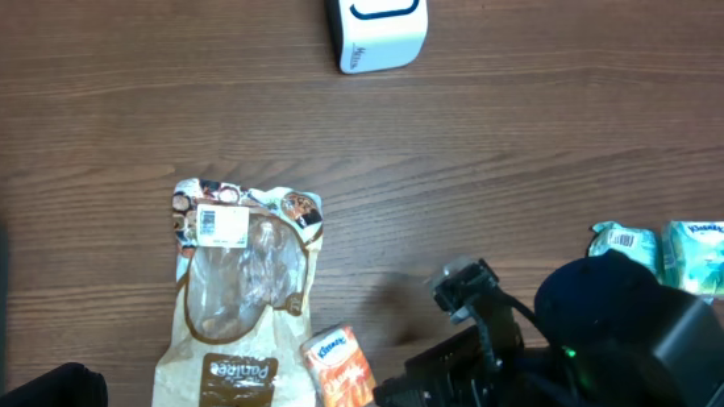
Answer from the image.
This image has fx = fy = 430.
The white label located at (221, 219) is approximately five centimetres in width.
